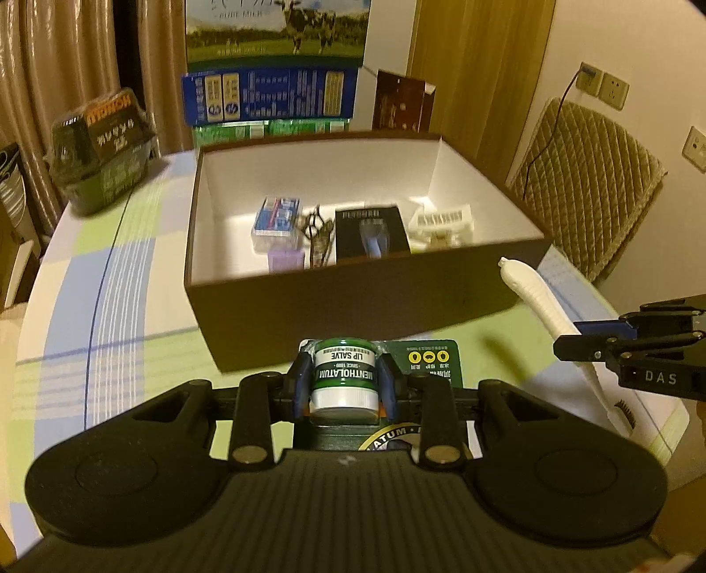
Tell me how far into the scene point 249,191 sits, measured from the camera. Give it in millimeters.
Roughly 422 millimeters
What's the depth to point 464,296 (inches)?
Roughly 12.2 inches
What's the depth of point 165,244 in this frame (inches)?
Roughly 15.6 inches
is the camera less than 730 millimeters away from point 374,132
Yes
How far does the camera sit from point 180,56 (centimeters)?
Roughly 94.0 centimeters
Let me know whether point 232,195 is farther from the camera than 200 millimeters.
Yes
